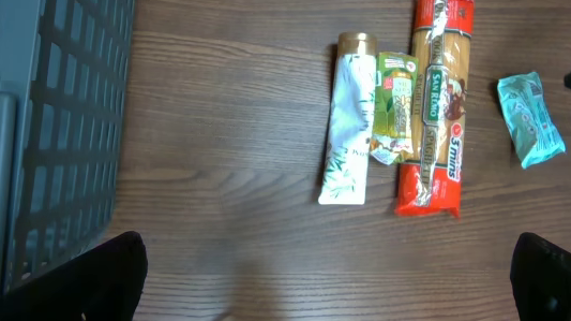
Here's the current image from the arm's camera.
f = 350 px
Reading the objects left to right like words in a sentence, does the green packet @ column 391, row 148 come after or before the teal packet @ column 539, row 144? before
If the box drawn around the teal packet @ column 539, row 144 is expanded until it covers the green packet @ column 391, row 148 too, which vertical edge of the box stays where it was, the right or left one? right
